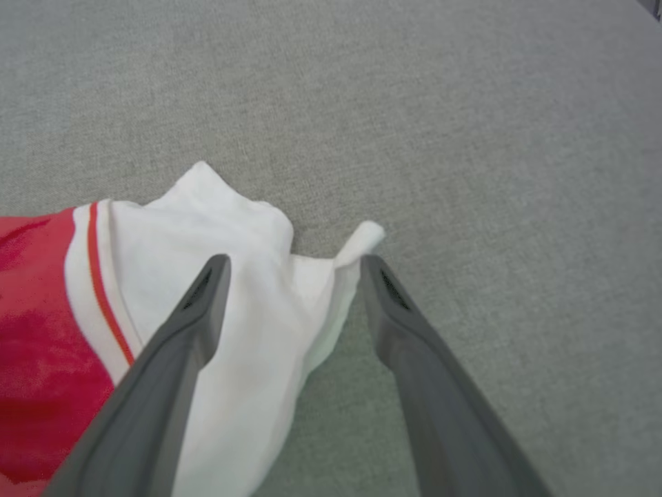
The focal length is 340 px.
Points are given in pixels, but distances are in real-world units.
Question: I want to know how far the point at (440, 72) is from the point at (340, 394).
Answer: about 16.3 cm

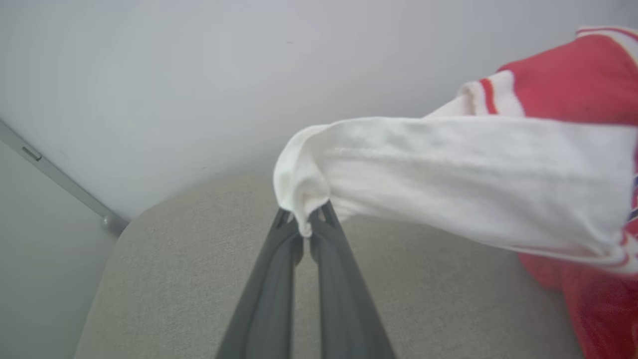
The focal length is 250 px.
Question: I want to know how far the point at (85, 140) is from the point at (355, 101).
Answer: about 57.2 cm

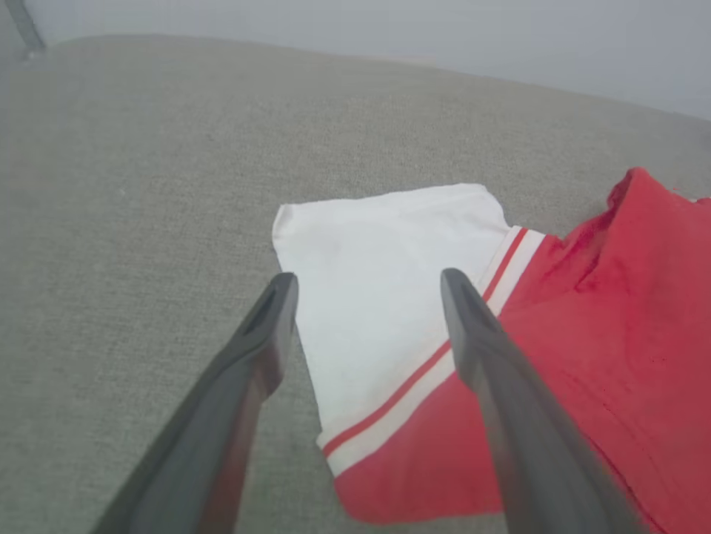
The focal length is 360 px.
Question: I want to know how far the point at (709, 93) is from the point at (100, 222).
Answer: about 80.9 cm

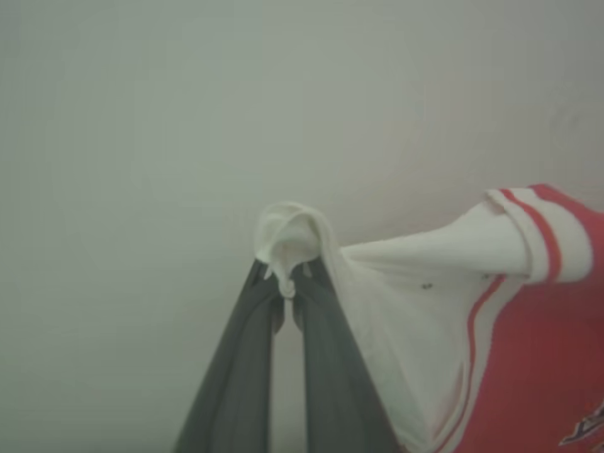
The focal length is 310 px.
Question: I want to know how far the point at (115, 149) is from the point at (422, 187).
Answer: about 22.3 cm

